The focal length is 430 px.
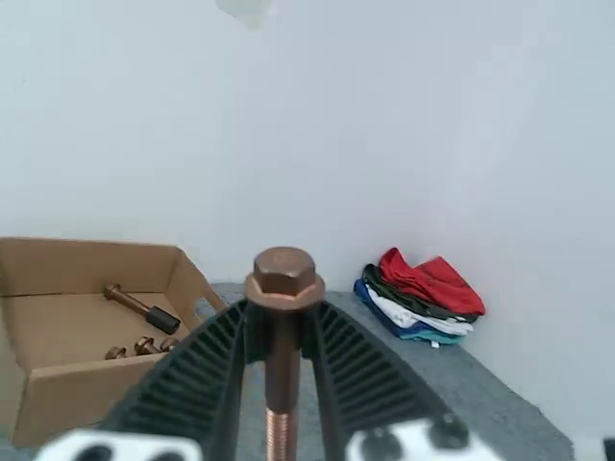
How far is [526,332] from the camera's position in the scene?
68.5 cm

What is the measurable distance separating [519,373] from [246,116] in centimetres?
57.1

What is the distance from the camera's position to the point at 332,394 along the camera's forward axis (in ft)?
0.296

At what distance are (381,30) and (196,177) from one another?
30.5cm

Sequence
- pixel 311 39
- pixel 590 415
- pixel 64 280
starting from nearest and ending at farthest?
pixel 64 280 → pixel 311 39 → pixel 590 415

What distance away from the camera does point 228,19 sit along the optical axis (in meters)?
0.463

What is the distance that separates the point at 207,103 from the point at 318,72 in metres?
0.150

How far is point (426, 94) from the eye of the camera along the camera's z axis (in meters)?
0.661

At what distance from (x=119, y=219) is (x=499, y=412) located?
0.565 meters

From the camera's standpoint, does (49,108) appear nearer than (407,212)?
Yes

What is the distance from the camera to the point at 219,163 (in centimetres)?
53.8

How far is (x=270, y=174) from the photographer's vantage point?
585 millimetres

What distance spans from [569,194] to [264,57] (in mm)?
485

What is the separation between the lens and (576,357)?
2.053 feet

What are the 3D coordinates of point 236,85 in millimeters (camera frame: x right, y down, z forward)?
(-80, -168, 503)

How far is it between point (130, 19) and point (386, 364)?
1.435 ft

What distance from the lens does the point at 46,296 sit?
1.462 feet

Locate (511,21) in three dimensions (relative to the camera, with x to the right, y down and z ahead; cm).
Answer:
(32.2, -32.8, 68.2)

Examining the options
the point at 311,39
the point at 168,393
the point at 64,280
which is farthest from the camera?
the point at 311,39

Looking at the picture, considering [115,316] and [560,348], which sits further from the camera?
[560,348]

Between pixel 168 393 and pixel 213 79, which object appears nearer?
pixel 168 393

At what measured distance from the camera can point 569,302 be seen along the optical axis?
638mm

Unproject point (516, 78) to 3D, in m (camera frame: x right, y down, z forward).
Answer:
(0.350, -0.254, 0.726)
